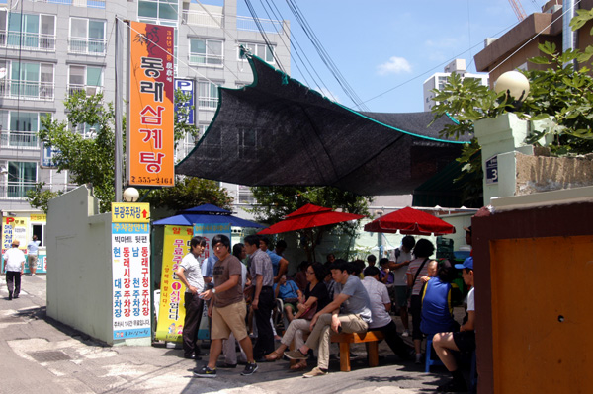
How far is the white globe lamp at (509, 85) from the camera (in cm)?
527.7
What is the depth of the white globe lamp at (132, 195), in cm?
968.8
